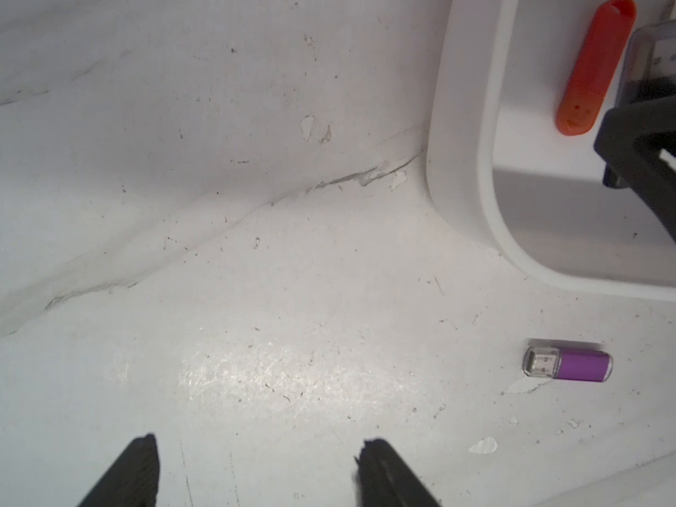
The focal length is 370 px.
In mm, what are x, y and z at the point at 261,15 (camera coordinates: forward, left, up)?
(176, 38, 109)

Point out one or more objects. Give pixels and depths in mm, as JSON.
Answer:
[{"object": "table", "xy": [31, 210], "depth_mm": 160}, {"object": "purple drive", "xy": [569, 365], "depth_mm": 247}]

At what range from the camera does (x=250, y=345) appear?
20.1 cm

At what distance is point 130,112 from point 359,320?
0.159 meters

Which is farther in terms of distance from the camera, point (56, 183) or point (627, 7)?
point (627, 7)

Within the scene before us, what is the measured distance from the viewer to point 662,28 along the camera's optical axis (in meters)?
0.223

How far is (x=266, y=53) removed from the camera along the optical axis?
0.179 meters

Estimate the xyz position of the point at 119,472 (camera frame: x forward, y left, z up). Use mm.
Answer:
(72, 47, -44)

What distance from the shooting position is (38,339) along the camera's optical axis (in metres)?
0.170

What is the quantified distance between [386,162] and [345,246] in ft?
0.153

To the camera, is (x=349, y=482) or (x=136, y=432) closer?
(x=136, y=432)

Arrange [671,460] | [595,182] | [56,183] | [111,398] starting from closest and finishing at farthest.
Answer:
[56,183] → [111,398] → [595,182] → [671,460]

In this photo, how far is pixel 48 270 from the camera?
0.546 feet

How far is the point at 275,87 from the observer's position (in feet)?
0.601

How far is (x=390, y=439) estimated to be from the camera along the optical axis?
23.4 centimetres

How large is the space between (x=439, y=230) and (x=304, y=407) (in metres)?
0.121

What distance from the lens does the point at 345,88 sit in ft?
0.632

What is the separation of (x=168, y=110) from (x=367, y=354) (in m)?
0.164
